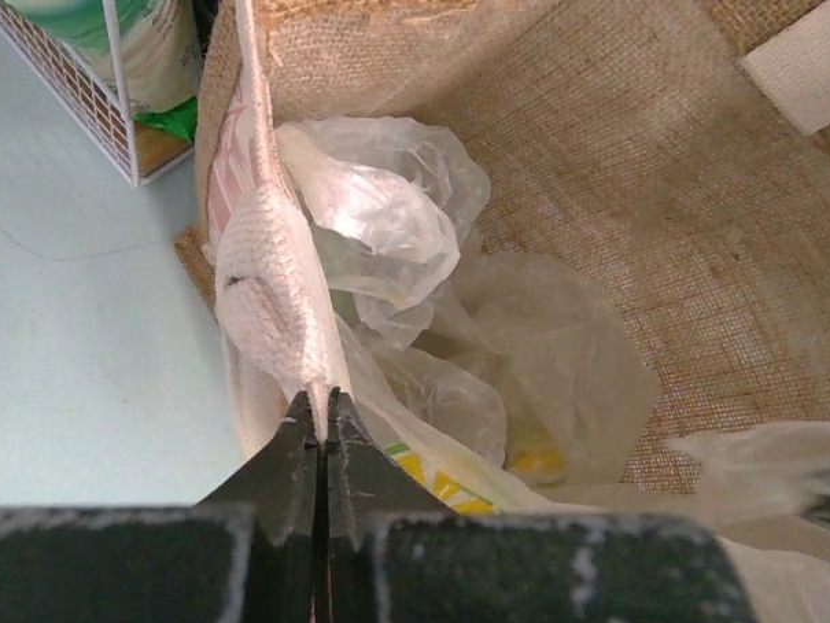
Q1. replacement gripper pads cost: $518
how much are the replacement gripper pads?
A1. $518

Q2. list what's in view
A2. woven bag, clear plastic bags, white wire basket, dark gripper jaws

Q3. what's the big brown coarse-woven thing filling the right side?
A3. It's a burlap-style bag, seen from above with its top open.

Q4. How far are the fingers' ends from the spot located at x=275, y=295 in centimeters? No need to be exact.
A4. 3 cm

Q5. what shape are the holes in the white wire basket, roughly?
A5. small squares or diamonds

